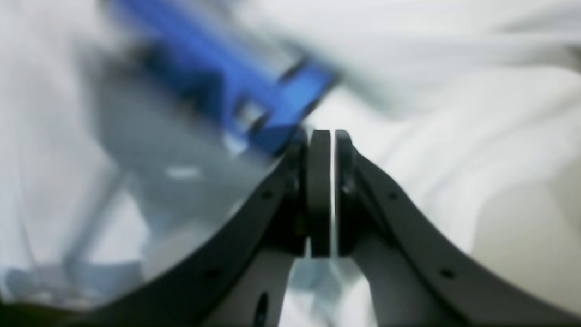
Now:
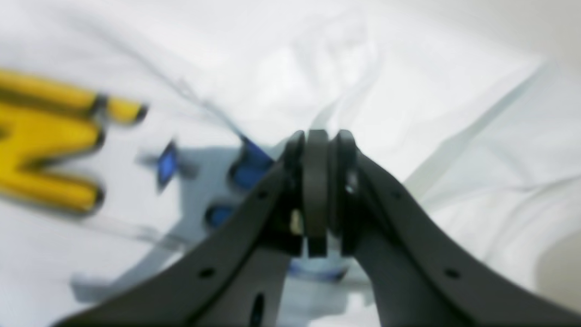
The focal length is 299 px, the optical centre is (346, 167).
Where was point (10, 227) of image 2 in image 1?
out of view
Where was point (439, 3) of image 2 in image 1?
out of view
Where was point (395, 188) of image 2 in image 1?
on the gripper
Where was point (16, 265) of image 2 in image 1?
out of view
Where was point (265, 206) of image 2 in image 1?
on the gripper
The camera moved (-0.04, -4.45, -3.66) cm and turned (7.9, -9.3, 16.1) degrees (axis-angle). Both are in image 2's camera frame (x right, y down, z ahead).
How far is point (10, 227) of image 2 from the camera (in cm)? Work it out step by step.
Match in image 1: out of view, so can't triangulate
Depth ≈ 12.9 cm
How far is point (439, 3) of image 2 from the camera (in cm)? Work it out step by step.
Match in image 1: out of view, so can't triangulate
Depth ≈ 15.1 cm
